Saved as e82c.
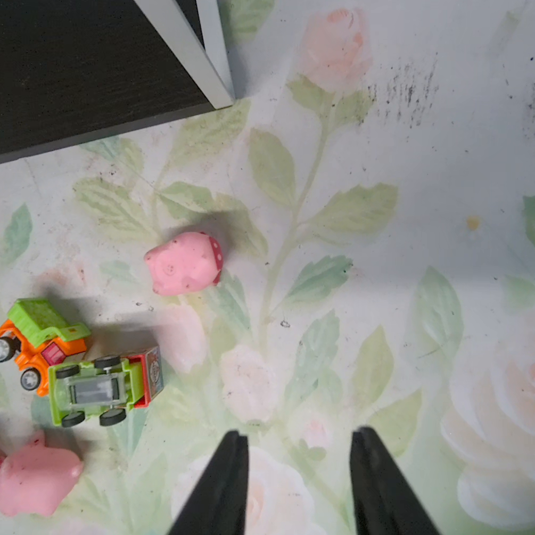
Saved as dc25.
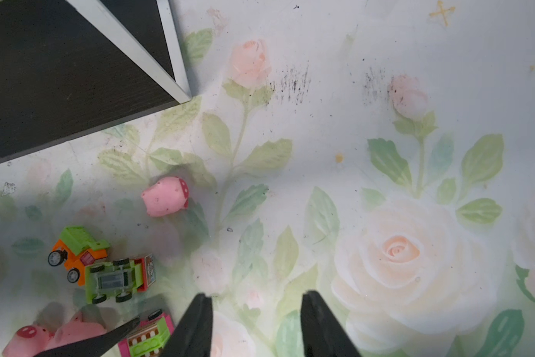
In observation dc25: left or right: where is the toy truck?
left
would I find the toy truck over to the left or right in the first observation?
left
